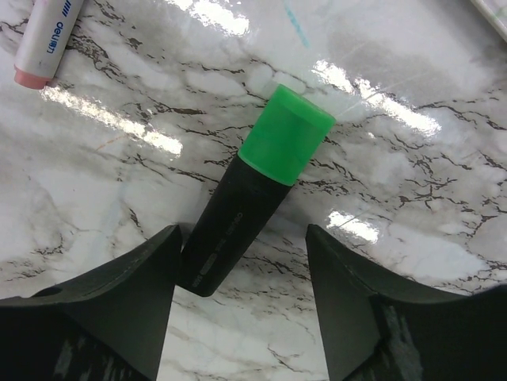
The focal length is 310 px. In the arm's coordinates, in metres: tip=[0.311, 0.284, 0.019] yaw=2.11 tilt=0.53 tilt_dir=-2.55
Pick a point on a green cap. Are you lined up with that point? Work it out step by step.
Green cap: at (287, 133)
Going straight down, the gripper lands at: (243, 233)
Gap right in the picture: about 0.019 m
Gap up in the picture: about 0.049 m
Picture right, in the arm's axes = (cos(yaw), sin(yaw)) = (cos(2.11), sin(2.11)) = (-0.513, 0.858)
Picture up, in the arm's axes = (-sin(yaw), cos(yaw)) = (-0.858, -0.513)
Move = gap right * picture right + gap up * picture up = 0.019 * (-0.513, 0.858) + 0.049 * (-0.858, -0.513) = (-0.052, -0.009) m
New position = tip + move = (0.311, 0.284) + (-0.052, -0.009) = (0.259, 0.275) m
Length of the move = sqrt((-0.052)^2 + (-0.009)^2) = 0.053 m
Lined up (within 0.02 m)? 0.053 >= 0.02, so no
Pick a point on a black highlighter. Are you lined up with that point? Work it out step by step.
Black highlighter: at (226, 234)
Going straight down, the gripper lands at: (243, 233)
Gap right in the picture: about -0.005 m
Gap up in the picture: about 0.007 m
Picture right, in the arm's axes = (cos(yaw), sin(yaw)) = (cos(2.11), sin(2.11)) = (-0.513, 0.858)
Picture up, in the arm's axes = (-sin(yaw), cos(yaw)) = (-0.858, -0.513)
Move = gap right * picture right + gap up * picture up = -0.005 * (-0.513, 0.858) + 0.007 * (-0.858, -0.513) = (-0.003, -0.008) m
New position = tip + move = (0.311, 0.284) + (-0.003, -0.008) = (0.308, 0.276) m
Length of the move = sqrt((-0.003)^2 + (-0.008)^2) = 0.009 m
Lined up (within 0.02 m)? 0.009 < 0.02, so yes
